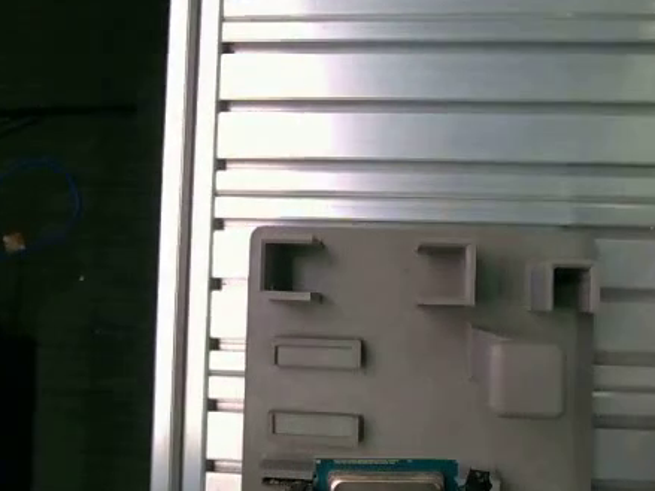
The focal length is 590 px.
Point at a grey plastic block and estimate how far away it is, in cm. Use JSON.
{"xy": [519, 372], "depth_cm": 23.2}
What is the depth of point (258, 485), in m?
0.379
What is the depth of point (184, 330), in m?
0.402
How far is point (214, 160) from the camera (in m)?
0.398
